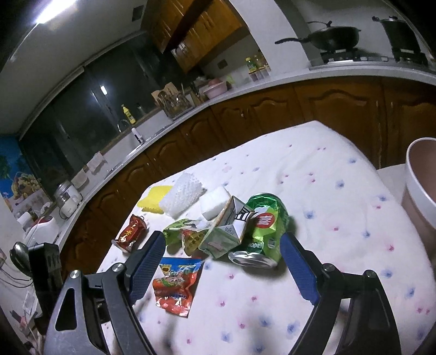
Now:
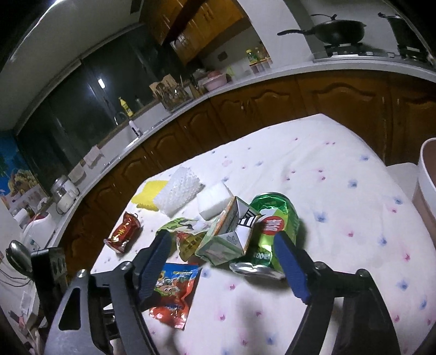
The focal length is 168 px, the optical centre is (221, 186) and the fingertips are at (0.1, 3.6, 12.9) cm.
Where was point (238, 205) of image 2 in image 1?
[235, 203]
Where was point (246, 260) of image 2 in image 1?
[242, 249]
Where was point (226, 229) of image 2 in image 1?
[224, 223]
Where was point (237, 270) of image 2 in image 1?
[234, 258]
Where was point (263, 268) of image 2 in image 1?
[256, 255]
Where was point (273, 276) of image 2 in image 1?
[265, 262]
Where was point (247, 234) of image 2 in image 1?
[243, 226]
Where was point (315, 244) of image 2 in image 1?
[304, 238]
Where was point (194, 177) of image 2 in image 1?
[196, 181]
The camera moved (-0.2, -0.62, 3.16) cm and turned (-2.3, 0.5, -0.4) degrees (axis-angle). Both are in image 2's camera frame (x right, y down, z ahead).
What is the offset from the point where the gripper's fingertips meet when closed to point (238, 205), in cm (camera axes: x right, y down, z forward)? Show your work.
In image 1: (235, 203)
Lens distortion: small
With the camera's turn undone = (235, 203) rotated by (2.3, -0.5, 0.4) degrees = (233, 196)
Shift in y = 196 − 205 = -9 px, too small to triangulate
Estimated depth ≈ 15.3 cm
Right of the camera = (x − centre x) × depth ÷ focal length = (238 − 221) × 15.3 ÷ 168 = 1.5 cm
Down from the camera = (y − centre y) × depth ÷ focal length = (205 − 186) × 15.3 ÷ 168 = 1.7 cm
Offset = (right, down, depth) − fingertips = (1.5, 1.7, 15.3) − (0.1, 3.6, 12.9) = (1.4, -1.9, 2.4) cm
Between the fingers? no
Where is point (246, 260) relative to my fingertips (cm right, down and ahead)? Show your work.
In image 1: (242, 249)
Lens distortion: small
With the camera's turn undone = (242, 249) rotated by (2.3, -0.5, 0.4) degrees = (240, 241)
Shift in y = 241 − 260 = -19 px
Pixels from centre = 241 − 186 = 55 px
Depth = (focal length × move down − pixels from centre × move ahead) ÷ shift = (168 × (-0.62) − 55 × 3.16) ÷ (-19) = (-104.16 − 173.8) ÷ (-19) = -277.96 ÷ (-19) = 14.6 cm
Right of the camera ≈ 2.4 cm
Down from the camera ≈ 6.9 cm
Offset = (right, down, depth) − fingertips = (2.4, 6.9, 14.6) − (0.1, 3.6, 12.9) = (2.3, 3.3, 1.7) cm
Between the fingers? no
